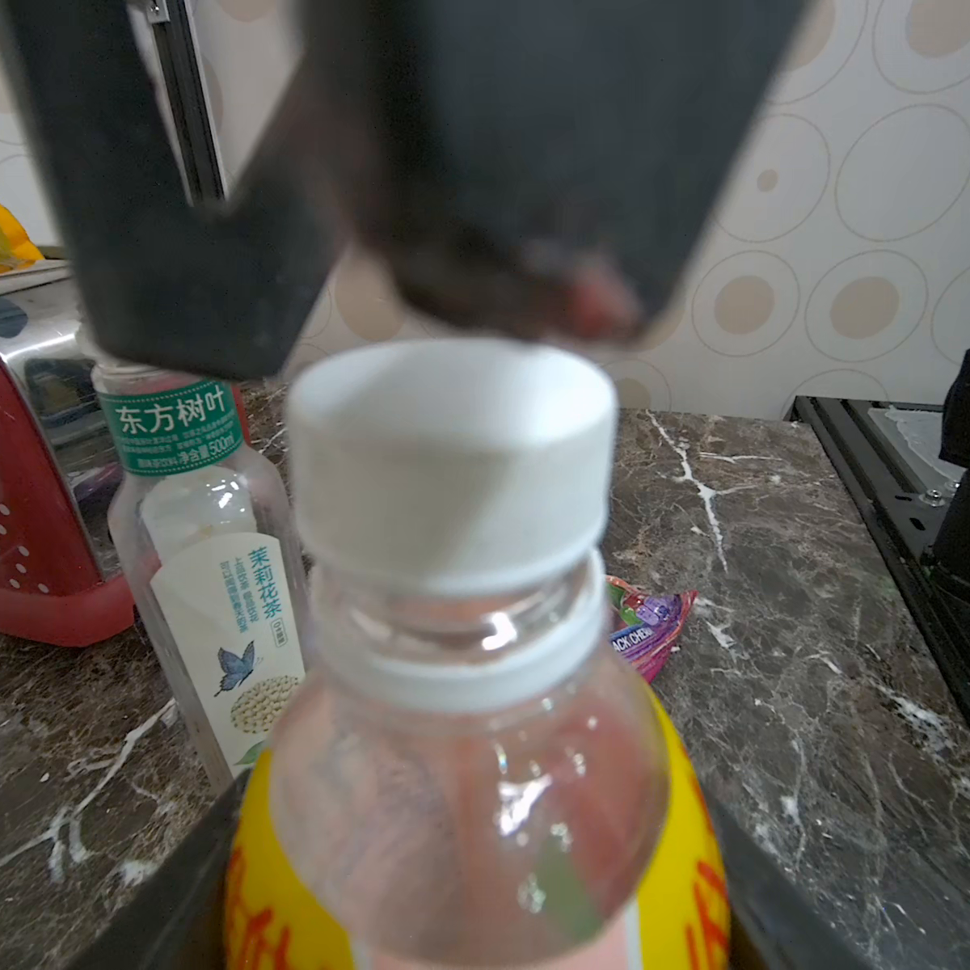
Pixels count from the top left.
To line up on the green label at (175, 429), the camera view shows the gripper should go up.
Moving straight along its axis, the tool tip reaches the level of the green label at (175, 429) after 4.1 in.
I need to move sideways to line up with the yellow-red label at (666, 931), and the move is 1.0 in right.
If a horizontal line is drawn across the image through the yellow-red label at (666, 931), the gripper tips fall above it.
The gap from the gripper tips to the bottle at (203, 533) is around 5.3 in.
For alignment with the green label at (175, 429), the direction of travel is left.
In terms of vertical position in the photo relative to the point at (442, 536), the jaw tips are further down.
